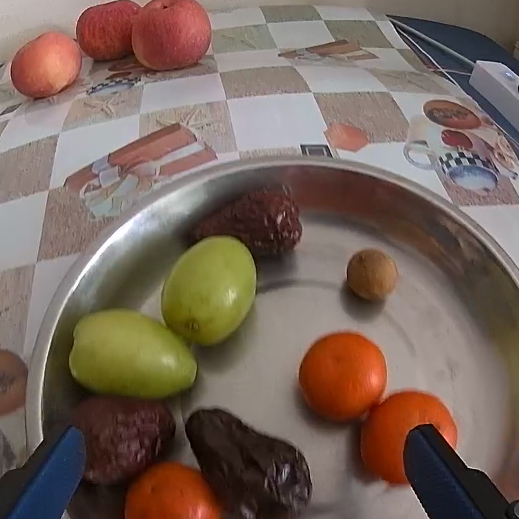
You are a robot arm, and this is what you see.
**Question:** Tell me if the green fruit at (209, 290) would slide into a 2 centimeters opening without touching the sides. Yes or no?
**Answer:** No.

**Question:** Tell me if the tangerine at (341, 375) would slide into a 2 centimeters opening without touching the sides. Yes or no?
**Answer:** No.

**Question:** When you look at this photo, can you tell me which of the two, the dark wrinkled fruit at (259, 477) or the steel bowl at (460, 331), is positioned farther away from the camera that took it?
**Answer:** steel bowl

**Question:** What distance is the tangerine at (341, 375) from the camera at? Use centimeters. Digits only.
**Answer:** 14.0

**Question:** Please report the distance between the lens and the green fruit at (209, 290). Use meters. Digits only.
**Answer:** 0.156

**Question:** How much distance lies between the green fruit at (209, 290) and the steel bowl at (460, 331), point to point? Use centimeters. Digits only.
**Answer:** 12.3

